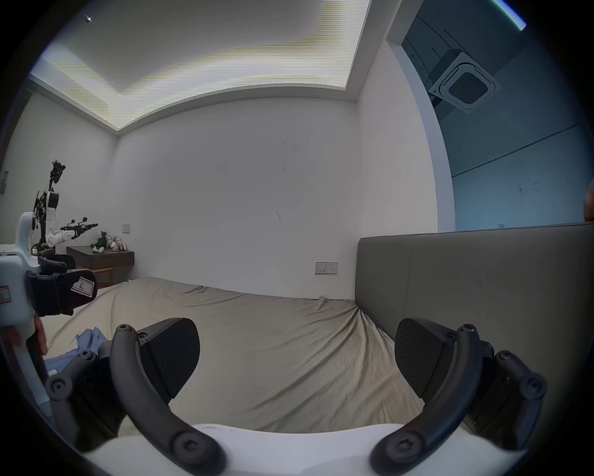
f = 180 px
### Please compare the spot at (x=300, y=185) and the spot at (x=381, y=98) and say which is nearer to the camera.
spot at (x=381, y=98)

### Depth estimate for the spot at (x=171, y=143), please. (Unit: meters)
1.41

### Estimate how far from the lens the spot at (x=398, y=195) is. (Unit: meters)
0.83

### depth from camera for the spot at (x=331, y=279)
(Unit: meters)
1.38

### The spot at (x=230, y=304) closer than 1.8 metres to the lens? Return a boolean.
true

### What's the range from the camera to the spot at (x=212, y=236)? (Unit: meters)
1.39

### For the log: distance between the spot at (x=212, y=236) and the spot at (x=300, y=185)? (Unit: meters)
0.86

